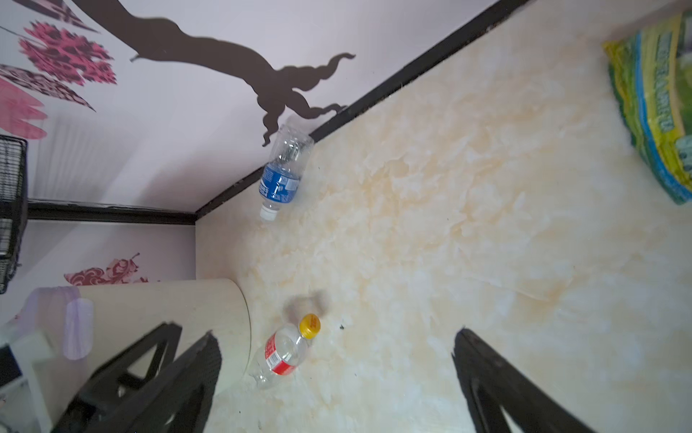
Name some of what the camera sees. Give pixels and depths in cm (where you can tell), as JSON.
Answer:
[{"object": "blue label", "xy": [280, 179], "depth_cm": 40.5}, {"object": "cream bin", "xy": [150, 303], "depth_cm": 42.9}, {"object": "green-yellow snack packet", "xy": [659, 112]}]

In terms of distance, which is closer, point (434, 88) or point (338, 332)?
point (434, 88)

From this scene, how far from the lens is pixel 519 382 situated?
6.5 centimetres

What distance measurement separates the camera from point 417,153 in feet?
1.039

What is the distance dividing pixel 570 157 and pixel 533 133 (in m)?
0.037

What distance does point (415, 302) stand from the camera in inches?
11.83

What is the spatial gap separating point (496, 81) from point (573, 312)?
22.5cm

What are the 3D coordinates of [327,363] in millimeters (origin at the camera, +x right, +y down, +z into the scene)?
(-14, 232, 379)

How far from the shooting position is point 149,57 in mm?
304

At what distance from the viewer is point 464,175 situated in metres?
0.278

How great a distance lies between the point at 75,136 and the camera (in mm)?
402

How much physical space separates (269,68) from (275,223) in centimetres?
26.4

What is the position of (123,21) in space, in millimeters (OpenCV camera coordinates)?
(-230, -186, 261)

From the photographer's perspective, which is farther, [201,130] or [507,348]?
[201,130]

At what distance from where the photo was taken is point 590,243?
0.209 metres

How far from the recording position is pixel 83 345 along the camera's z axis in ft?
1.124

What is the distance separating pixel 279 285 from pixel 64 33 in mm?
424

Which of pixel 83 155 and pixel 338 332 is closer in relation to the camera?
pixel 338 332
